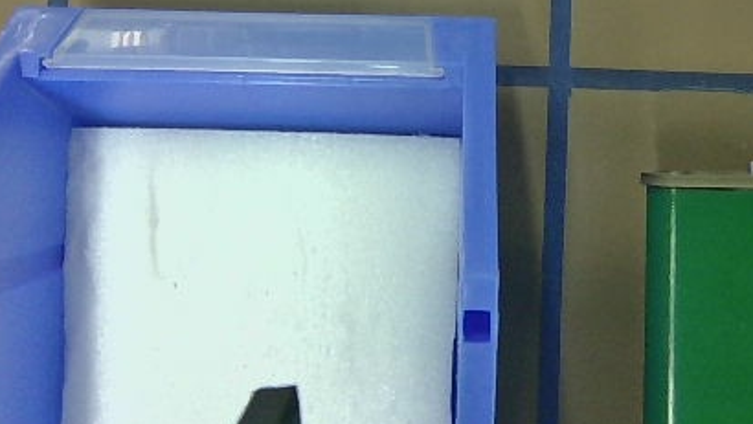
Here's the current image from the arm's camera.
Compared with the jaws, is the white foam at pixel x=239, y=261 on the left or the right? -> left
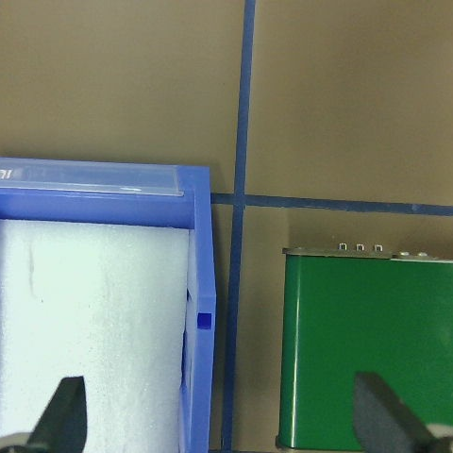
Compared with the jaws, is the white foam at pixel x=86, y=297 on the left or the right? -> left
